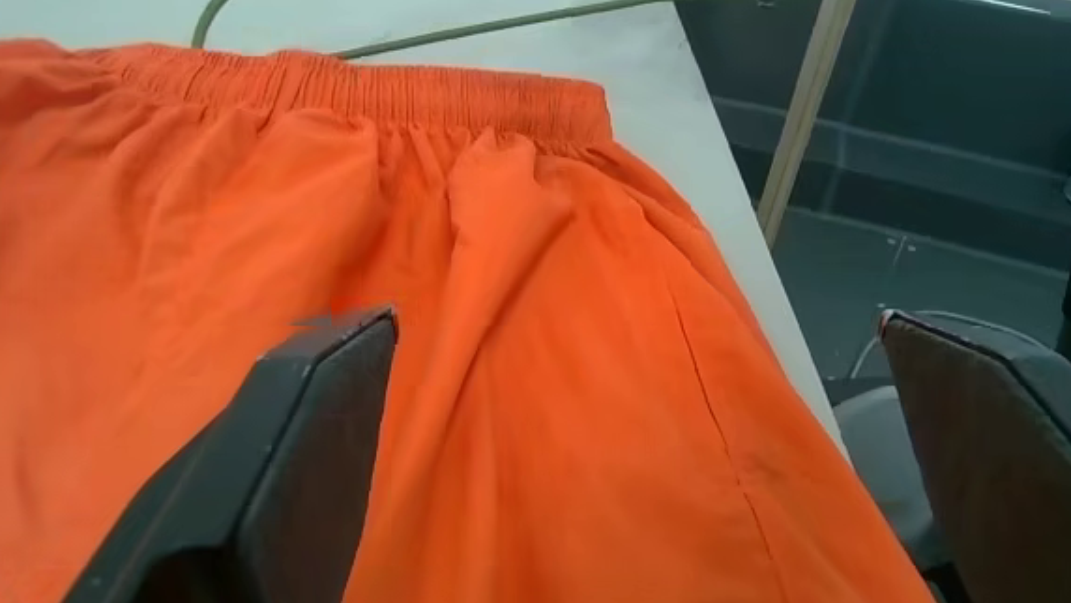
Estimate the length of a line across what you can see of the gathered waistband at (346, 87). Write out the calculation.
True size ≈ 20.8 cm
Edges: (99, 65), (608, 112)
Size in pixels = sqrt((608 - 99)^2 + (112 - 65)^2) = 511 px
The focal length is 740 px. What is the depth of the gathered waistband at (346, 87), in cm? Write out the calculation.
Depth = focal length * true size / size in pixels = 740 * 20.8 / 511 = 30.1 cm
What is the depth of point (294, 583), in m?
0.067
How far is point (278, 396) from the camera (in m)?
0.072
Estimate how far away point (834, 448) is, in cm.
20.6
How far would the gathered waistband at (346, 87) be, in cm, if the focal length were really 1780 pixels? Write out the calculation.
Depth = focal length * true size / size in pixels = 1780 * 20.8 / 511 = 72.5 cm
